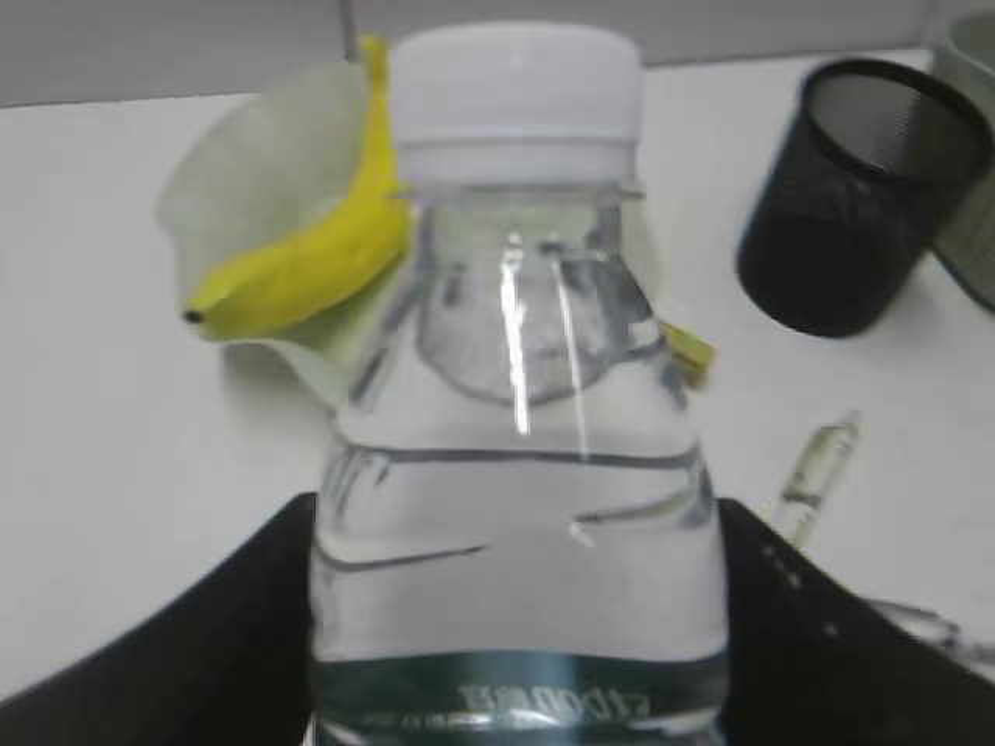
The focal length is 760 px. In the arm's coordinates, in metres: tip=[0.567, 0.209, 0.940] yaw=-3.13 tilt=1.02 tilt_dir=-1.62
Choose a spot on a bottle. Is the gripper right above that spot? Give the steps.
Bottle: pixel (520, 571)
Spot straight below the gripper: (512, 545)
Offset right in the image ≈ -0.001 m
Offset up in the image ≈ -0.012 m
Image right, in the arm's axes = (cos(yaw), sin(yaw)) = (cos(-3.13), sin(-3.13)) = (-1.000, -0.012)
Image up, in the arm's axes = (-sin(yaw), cos(yaw)) = (0.012, -1.000)
Move = offset right × image right + offset up × image up = -0.001 × (-1.000, -0.012) + (-0.012) × (0.012, -1.000) = (0.001, 0.012) m
Target = tip + move = (0.567, 0.209) + (0.001, 0.012) = (0.568, 0.221) m
Length of the move = √(0.001² + 0.012²) = 0.012 m
Lined up (within 0.02 m)? 0.012 < 0.02, so yes
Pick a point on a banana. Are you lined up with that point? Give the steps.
Banana: pixel (277, 283)
Spot straight below the gripper: (512, 545)
Offset right in the image ≈ -0.078 m
Offset up in the image ≈ 0.153 m
Image right, in the arm's axes = (cos(yaw), sin(yaw)) = (cos(-3.13), sin(-3.13)) = (-1.000, -0.012)
Image up, in the arm's axes = (-sin(yaw), cos(yaw)) = (0.012, -1.000)
Move = offset right × image right + offset up × image up = -0.078 × (-1.000, -0.012) + 0.153 × (0.012, -1.000) = (0.080, -0.152) m
Target = tip + move = (0.567, 0.209) + (0.080, -0.152) = (0.647, 0.057) m
Length of the move = √(0.080² + (-0.152)²) = 0.172 m
Lined up (within 0.02 m)? 0.172 ≥ 0.02, so no
